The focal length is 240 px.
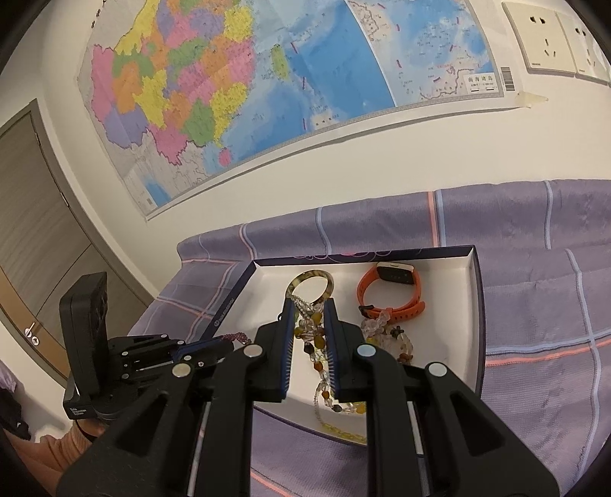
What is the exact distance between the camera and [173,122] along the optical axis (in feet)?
1.13

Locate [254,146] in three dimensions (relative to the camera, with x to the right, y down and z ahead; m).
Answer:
(-0.081, -0.152, 0.329)

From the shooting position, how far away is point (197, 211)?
0.51 m

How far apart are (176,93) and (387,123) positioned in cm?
34.8

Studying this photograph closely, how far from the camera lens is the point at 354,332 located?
9.0 centimetres

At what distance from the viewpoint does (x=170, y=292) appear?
46.8 centimetres

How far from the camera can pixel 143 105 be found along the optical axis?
336 millimetres

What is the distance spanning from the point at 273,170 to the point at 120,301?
1.44 metres

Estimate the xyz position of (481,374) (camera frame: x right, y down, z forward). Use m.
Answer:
(0.119, 0.087, 0.109)

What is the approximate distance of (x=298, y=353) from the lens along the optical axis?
228 millimetres

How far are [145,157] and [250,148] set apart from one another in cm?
34.0

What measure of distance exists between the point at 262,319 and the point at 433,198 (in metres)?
0.27

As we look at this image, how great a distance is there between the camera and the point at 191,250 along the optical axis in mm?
581

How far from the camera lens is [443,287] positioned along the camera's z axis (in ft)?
0.68

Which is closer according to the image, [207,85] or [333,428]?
[333,428]

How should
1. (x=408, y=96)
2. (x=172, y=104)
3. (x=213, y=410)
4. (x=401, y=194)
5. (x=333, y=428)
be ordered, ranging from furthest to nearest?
(x=172, y=104) > (x=401, y=194) > (x=408, y=96) > (x=333, y=428) > (x=213, y=410)

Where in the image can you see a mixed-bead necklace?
[311,333]

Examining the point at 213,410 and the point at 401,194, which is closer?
the point at 213,410
